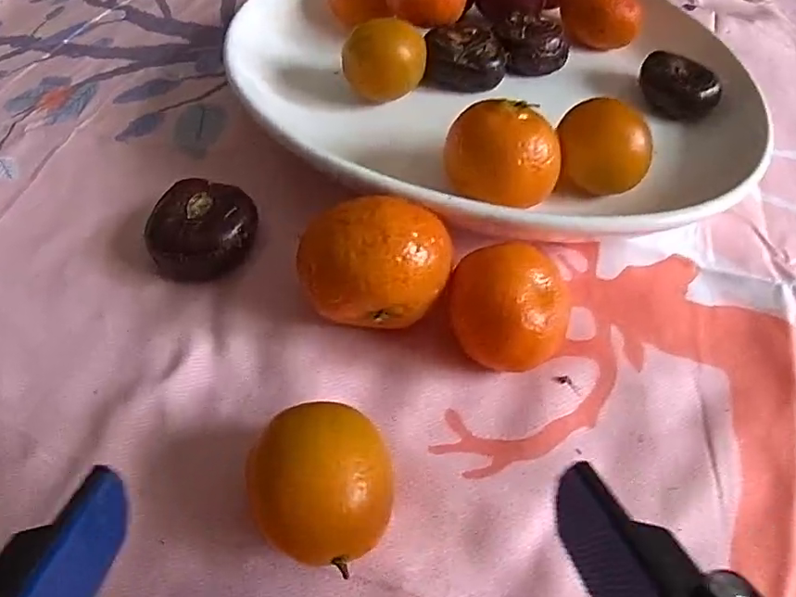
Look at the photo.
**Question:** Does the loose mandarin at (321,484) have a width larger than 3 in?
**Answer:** Nope

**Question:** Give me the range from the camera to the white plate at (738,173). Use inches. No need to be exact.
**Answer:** ~7 in

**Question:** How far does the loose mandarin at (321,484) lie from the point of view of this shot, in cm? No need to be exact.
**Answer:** ~12 cm

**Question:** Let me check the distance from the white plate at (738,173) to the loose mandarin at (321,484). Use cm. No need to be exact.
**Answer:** ~19 cm

